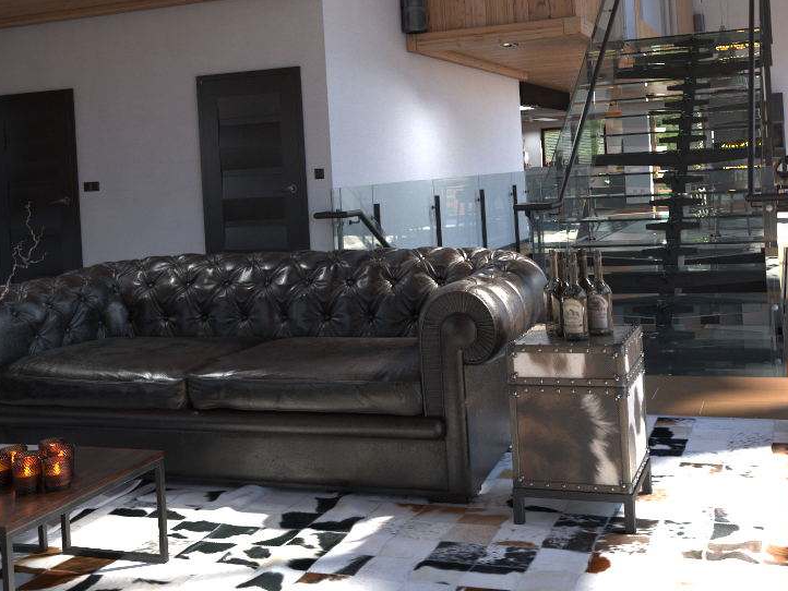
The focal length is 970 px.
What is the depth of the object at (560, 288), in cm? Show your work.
Edge pixels: (563, 250), (556, 335)
Real size ~ 29.2 cm
Size in the image = sqrt((563 - 556)**2 + (335 - 250)**2) = 85 px
Depth = focal length * real size / size in the image = 970 * 29.2 / 85 = 333.2 cm
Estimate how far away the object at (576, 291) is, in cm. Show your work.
Edge pixels: (572, 251), (577, 340)
Real size ~ 29.7 cm
Size in the image = sqrt((577 - 572)**2 + (340 - 251)**2) = 89 px
Depth = focal length * real size / size in the image = 970 * 29.7 / 89 = 323.7 cm
